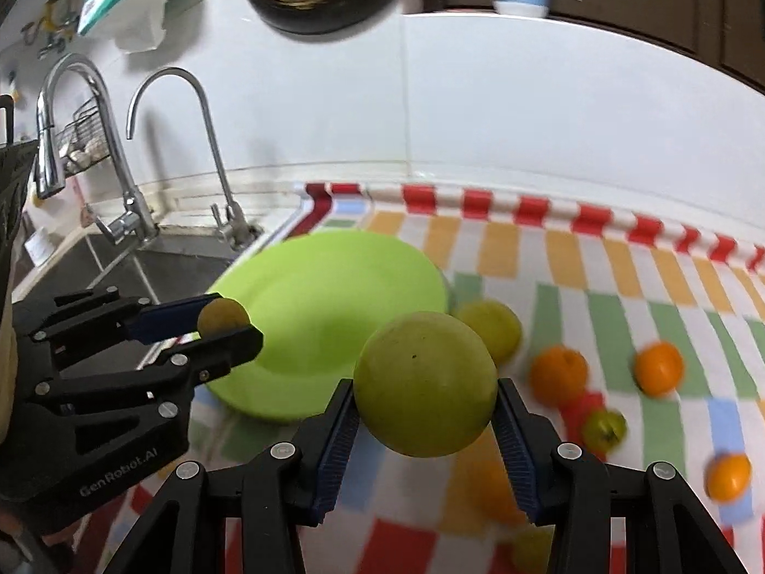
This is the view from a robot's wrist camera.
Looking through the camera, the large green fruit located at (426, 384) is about 9 cm away.
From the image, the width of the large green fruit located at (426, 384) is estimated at 5 cm.
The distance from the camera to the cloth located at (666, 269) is 32 cm.
